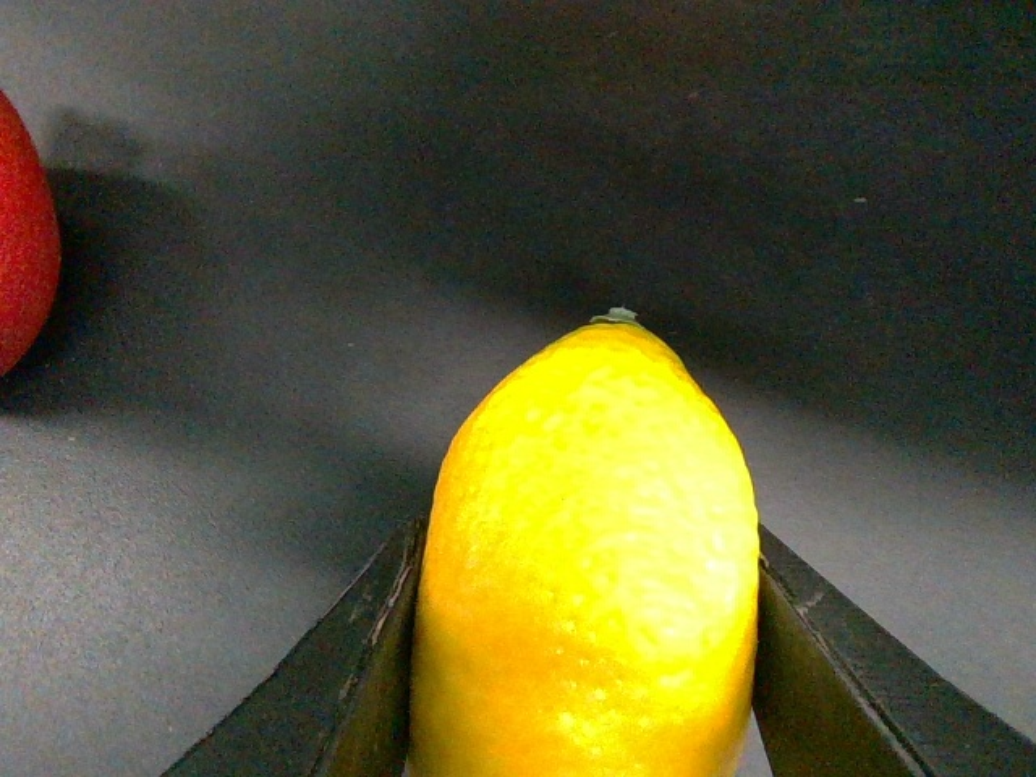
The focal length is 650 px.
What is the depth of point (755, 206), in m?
0.17
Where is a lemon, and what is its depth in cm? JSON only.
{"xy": [585, 551], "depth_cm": 7.2}
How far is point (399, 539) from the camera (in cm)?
8.4
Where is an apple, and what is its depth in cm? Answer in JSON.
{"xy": [18, 225], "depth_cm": 12.4}
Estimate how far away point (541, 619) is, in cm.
7.1
